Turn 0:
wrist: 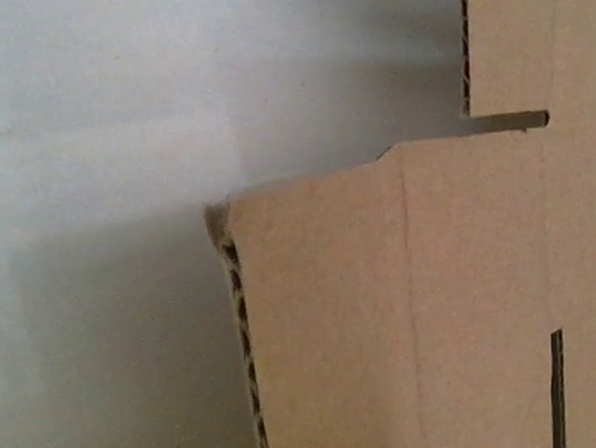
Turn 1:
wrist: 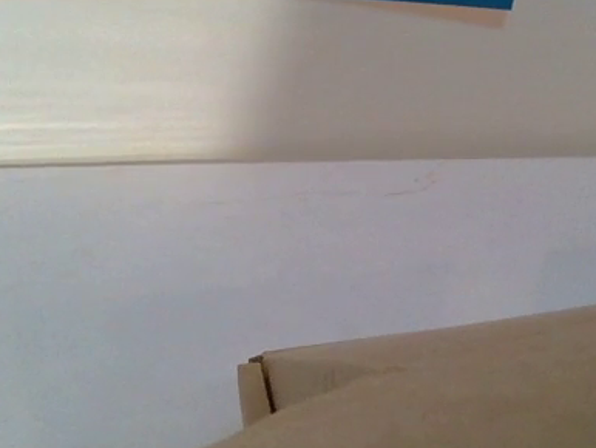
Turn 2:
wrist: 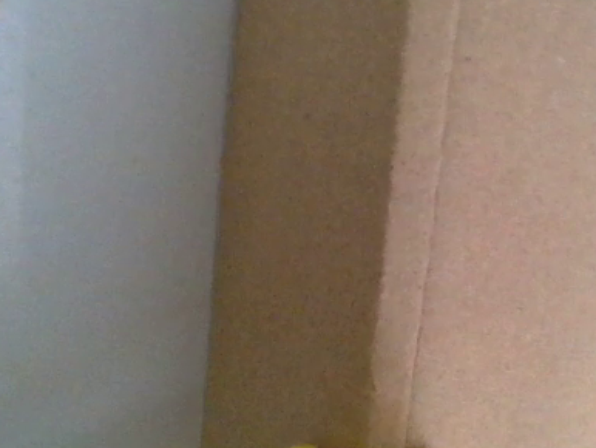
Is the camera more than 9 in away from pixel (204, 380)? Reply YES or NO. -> NO
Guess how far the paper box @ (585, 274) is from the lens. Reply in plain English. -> 4.5 in.
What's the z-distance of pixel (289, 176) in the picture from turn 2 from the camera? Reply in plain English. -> 3.9 in.
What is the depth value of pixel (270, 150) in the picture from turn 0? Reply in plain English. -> It's about 4.8 in away.
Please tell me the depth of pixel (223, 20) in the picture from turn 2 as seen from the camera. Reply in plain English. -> Maybe 4.5 in.
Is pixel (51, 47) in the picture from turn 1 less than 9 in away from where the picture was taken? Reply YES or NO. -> NO
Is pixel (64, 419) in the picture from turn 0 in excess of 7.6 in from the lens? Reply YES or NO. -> NO
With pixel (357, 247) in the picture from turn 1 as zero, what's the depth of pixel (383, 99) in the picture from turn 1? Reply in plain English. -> My estimate is 5.2 in.
